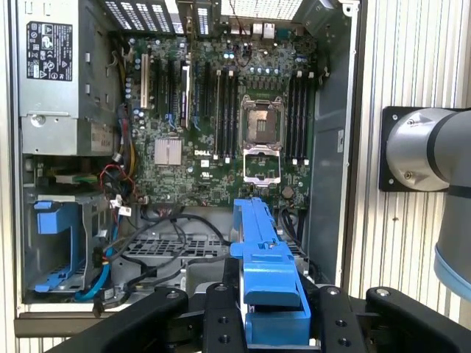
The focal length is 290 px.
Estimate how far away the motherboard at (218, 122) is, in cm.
49.8
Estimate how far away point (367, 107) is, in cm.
55.3
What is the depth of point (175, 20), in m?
0.433
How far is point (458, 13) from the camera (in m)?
0.553
